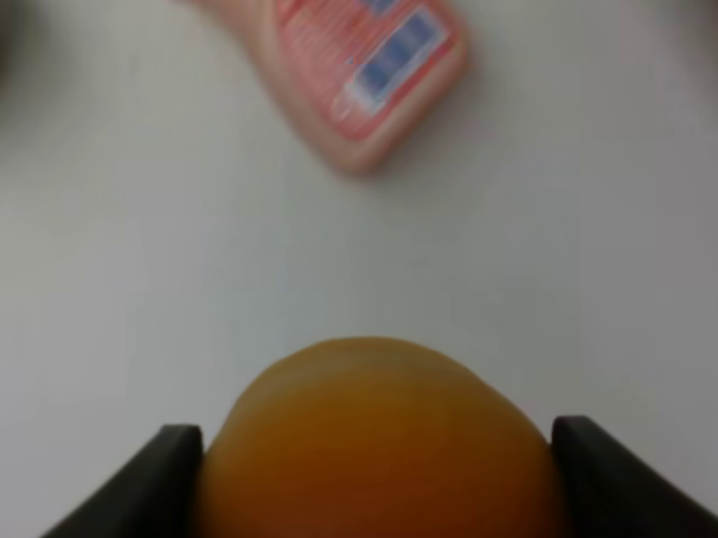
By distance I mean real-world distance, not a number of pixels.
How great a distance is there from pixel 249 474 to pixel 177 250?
0.482ft

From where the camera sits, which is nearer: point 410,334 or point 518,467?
point 518,467

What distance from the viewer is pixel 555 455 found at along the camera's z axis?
0.113 meters

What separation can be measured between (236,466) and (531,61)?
0.619 ft

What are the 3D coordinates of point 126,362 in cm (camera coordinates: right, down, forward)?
(-7.7, 3.1, 23.7)

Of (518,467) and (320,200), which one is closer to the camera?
(518,467)

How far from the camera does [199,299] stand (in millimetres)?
235

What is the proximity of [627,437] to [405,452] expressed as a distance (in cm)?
18.6

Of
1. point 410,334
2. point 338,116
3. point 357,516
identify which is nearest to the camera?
point 357,516

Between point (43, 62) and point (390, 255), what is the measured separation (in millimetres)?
126

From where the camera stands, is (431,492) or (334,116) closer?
(431,492)

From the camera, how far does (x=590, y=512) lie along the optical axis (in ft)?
0.325

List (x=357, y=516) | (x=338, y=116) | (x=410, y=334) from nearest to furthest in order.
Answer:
(x=357, y=516) < (x=338, y=116) < (x=410, y=334)

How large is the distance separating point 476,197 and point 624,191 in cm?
5.1

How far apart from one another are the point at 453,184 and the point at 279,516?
0.169m

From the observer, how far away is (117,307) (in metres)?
0.234

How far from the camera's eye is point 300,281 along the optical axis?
0.238 metres

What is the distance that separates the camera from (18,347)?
0.234 metres

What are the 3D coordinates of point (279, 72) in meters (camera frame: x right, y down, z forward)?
(-0.022, -0.055, 0.202)

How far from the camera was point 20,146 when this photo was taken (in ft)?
0.746

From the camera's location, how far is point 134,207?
0.757 feet

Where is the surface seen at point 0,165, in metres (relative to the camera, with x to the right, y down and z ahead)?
(-0.114, -0.033, 0.228)

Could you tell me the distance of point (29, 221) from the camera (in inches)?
9.05
